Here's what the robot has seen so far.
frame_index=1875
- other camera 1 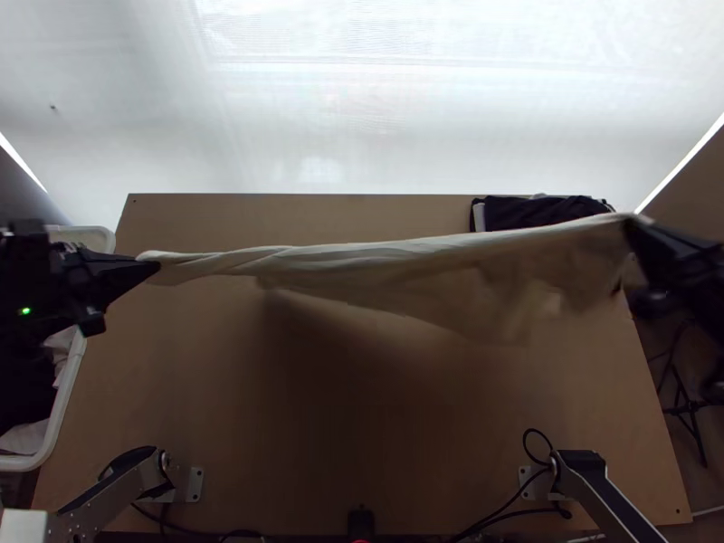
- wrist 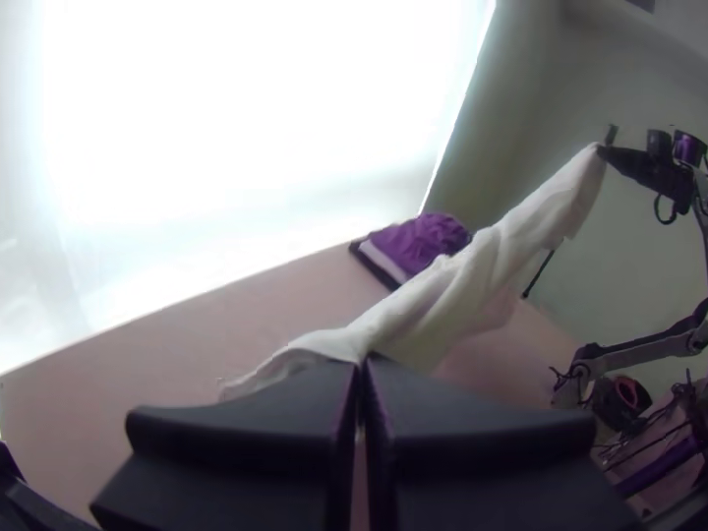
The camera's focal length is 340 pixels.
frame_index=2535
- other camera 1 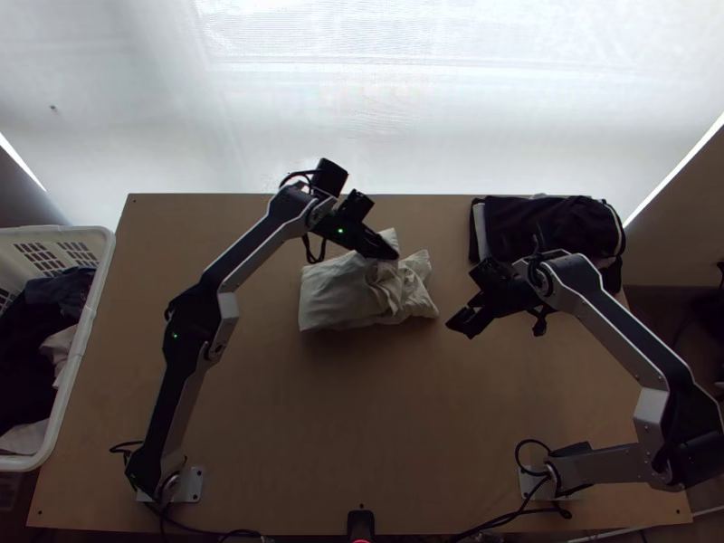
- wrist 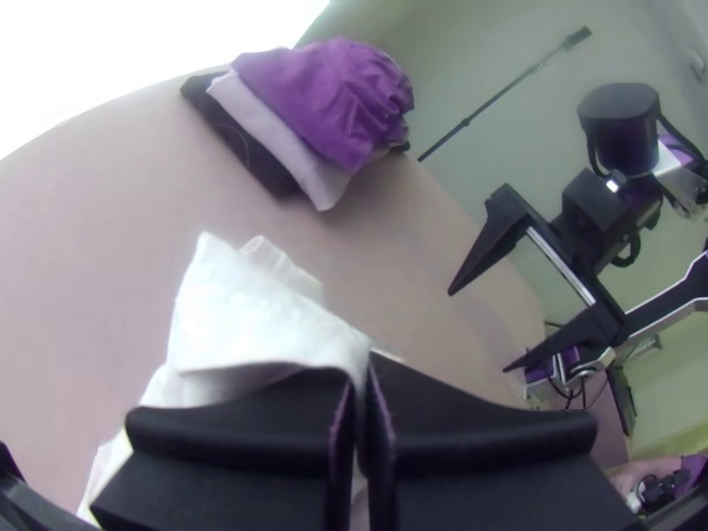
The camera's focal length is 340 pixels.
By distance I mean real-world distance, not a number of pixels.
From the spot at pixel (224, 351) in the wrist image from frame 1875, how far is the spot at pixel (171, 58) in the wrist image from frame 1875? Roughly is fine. My estimate is 52 centimetres.
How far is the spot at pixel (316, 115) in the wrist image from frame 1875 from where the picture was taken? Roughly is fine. Close to 76 centimetres.
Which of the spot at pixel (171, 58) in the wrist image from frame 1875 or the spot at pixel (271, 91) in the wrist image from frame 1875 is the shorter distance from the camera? The spot at pixel (171, 58) in the wrist image from frame 1875 is nearer the lens.
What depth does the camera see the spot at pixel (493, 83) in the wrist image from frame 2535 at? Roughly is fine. The depth is 124 centimetres.
